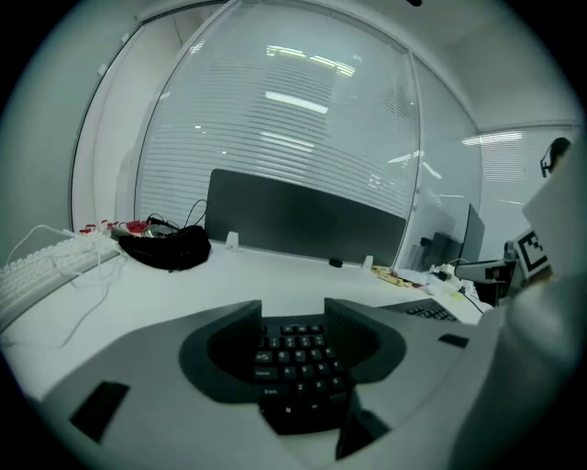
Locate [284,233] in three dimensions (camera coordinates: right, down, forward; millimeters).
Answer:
(-34, -5, 465)

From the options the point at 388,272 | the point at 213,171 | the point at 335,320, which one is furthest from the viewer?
the point at 388,272

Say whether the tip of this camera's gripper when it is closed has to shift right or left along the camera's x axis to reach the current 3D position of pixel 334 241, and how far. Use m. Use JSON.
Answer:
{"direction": "right", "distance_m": 0.137}

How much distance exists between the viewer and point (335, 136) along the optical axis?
0.441 m

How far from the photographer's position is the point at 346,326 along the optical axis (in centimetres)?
6.9

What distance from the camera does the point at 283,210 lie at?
0.445 m

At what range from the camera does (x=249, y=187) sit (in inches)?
16.23

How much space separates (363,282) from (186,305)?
1.534ft

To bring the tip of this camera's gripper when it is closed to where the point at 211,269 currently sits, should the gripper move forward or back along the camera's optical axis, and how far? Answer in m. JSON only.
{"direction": "forward", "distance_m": 0.190}

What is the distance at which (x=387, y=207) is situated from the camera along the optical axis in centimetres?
53.6

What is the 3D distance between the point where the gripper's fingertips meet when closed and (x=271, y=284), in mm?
218

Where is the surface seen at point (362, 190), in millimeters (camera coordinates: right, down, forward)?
(268, -177, 503)

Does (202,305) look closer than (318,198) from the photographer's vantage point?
Yes

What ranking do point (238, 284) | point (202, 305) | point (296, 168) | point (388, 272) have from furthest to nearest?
point (388, 272) → point (296, 168) → point (238, 284) → point (202, 305)

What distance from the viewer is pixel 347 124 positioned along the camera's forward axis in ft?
1.432

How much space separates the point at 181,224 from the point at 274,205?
357 millimetres

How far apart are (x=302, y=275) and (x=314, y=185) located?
0.307 metres

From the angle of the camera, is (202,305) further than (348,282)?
No

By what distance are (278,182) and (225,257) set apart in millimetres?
280

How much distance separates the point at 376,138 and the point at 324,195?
1.203 ft

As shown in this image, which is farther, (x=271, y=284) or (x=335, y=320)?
(x=271, y=284)

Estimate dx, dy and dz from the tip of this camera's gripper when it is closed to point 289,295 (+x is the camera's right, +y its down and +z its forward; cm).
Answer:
(-2.0, 7.7, 17.7)

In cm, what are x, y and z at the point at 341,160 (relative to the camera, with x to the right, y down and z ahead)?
(17.4, -27.9, 46.5)

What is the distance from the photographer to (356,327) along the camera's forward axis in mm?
60

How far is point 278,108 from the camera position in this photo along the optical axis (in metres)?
0.390

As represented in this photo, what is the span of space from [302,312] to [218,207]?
15.40 inches

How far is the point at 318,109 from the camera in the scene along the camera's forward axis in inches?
16.14
